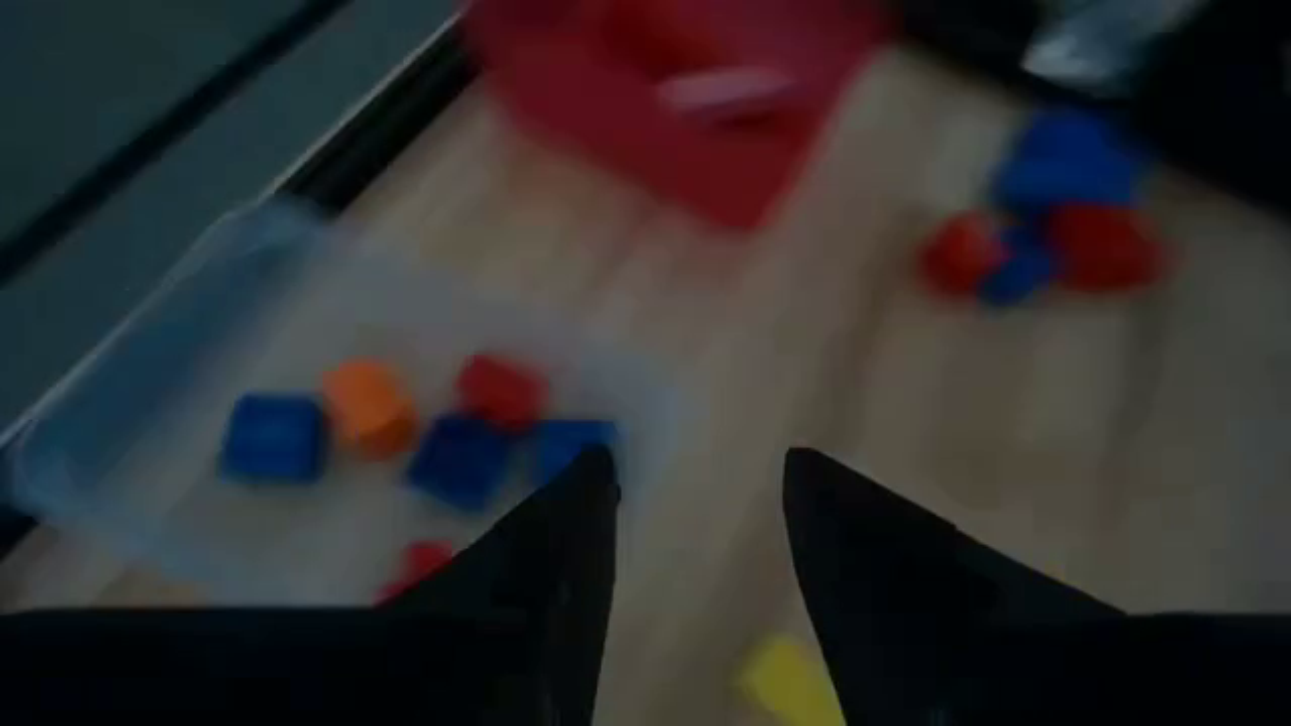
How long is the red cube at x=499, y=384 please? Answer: 4 centimetres
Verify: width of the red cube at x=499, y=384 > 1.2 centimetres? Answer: Yes
